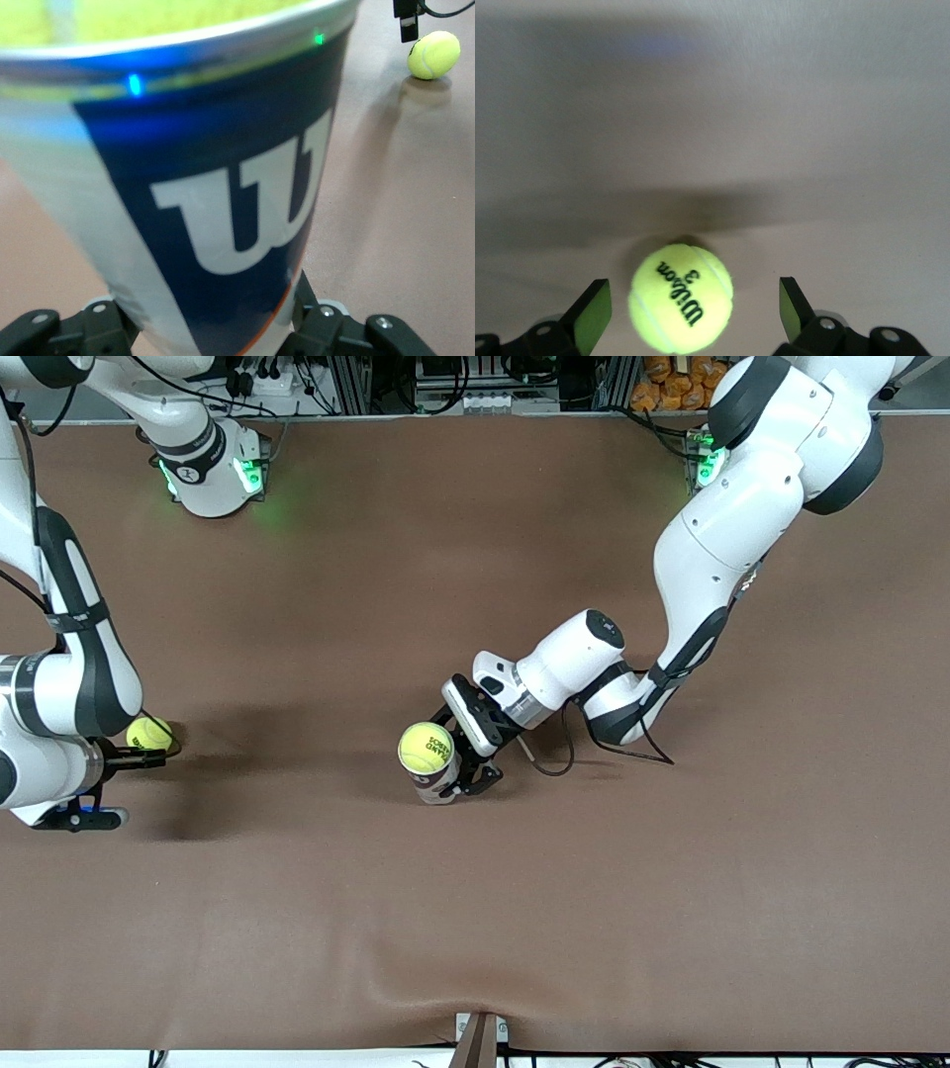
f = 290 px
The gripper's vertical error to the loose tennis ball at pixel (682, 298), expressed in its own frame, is 0.009m down.
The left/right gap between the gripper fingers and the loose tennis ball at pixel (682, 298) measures 0.007m to the left.
